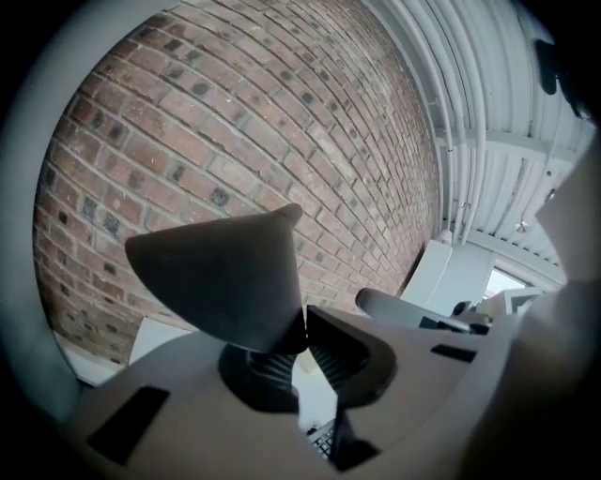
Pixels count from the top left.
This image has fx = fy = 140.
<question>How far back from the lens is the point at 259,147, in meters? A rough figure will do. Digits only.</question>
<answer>0.28</answer>
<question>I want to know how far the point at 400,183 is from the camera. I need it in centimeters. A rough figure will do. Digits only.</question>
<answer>63</answer>
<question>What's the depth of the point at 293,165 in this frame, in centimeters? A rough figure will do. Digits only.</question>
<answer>34</answer>
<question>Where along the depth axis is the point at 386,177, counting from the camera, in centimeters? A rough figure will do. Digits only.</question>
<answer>55</answer>
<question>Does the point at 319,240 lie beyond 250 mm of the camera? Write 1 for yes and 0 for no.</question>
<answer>1</answer>
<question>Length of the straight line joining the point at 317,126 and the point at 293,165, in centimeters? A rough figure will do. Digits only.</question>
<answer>14</answer>
